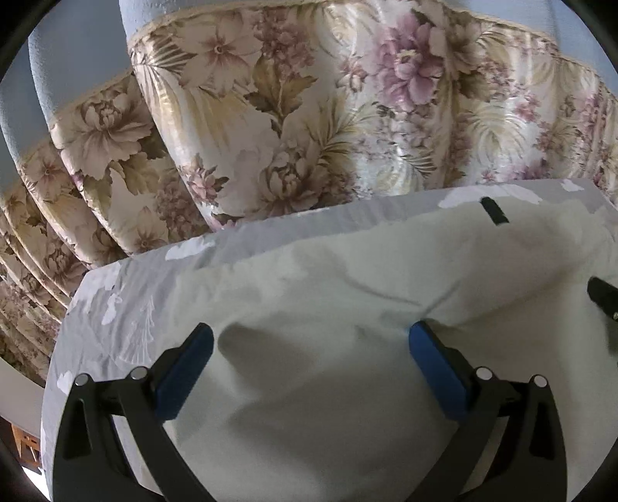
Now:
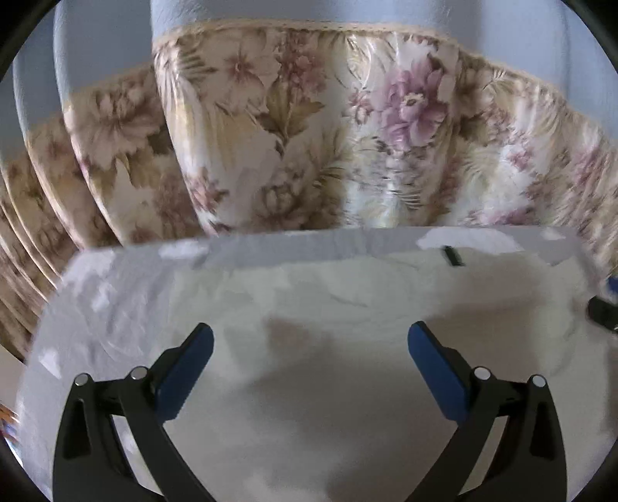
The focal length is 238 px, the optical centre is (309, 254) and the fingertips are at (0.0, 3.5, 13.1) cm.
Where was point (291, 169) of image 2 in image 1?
[292, 148]
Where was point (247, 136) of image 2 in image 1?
[239, 116]
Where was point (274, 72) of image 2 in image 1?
[256, 50]
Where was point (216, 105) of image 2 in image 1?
[200, 89]
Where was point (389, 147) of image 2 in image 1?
[390, 110]
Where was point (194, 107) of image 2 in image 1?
[177, 95]
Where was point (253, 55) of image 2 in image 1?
[232, 36]
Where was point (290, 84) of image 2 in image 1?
[276, 61]
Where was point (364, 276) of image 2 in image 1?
[386, 245]
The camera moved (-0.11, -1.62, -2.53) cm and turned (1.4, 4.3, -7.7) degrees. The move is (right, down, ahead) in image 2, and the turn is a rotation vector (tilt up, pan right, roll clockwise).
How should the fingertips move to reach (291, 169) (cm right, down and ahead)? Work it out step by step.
Match in image 1: (292, 148)
Lens distortion: too large to triangulate
Depth ≈ 30.7 cm
Right of the camera ≈ -2.5 cm
Down from the camera ≈ -11.4 cm
Offset = (right, down, depth) − fingertips = (-2.5, -11.4, 30.7) − (0.0, 3.5, 13.1) = (-2.5, -14.9, 17.6) cm
Between the fingers? no
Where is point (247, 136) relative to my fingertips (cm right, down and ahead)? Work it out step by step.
Match in image 1: (239, 116)
Lens distortion: too large to triangulate
Depth ≈ 22.9 cm
Right of the camera ≈ -6.7 cm
Down from the camera ≈ -12.8 cm
Offset = (right, down, depth) − fingertips = (-6.7, -12.8, 22.9) − (0.0, 3.5, 13.1) = (-6.7, -16.3, 9.8) cm
Between the fingers? no
